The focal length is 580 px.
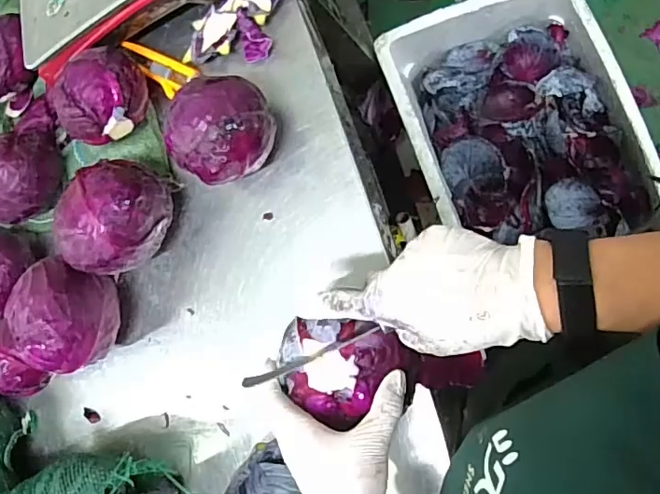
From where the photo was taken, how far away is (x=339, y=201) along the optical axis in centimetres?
52.3

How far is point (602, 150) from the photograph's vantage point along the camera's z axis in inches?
38.99

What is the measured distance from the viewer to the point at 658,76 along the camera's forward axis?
3.794 ft

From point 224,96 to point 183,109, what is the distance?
0.037m

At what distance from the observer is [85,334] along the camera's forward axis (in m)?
0.517

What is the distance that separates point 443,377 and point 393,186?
675mm

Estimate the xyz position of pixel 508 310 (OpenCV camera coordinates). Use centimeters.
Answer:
(10.4, 3.5, 32.1)

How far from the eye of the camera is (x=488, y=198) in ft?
3.406

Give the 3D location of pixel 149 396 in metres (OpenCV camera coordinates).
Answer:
(-0.199, 0.158, 0.590)

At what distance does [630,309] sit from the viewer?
0.928ft

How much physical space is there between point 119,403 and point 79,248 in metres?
0.215

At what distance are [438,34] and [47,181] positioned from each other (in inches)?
31.11

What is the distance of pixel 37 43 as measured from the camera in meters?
0.537

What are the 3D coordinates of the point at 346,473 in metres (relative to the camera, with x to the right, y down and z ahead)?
(0.011, 0.153, 0.368)

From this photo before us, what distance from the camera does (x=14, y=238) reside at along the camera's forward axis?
620 millimetres

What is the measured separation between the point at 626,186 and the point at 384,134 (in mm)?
470

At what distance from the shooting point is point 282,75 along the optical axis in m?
0.550
